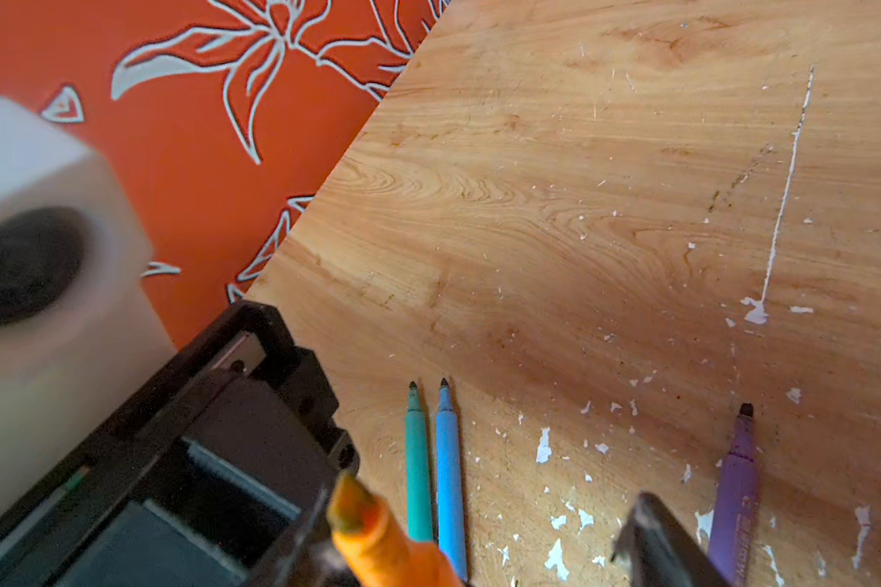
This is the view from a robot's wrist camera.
(1) Robot, how far are your fingertips from the purple pen seen at [736, 499]?
Solution: Estimated at 17.8 centimetres.
(2) How close are the fingertips to the green pen seen at [417, 475], distance-wise?
Solution: About 25.0 centimetres from the green pen seen at [417, 475].
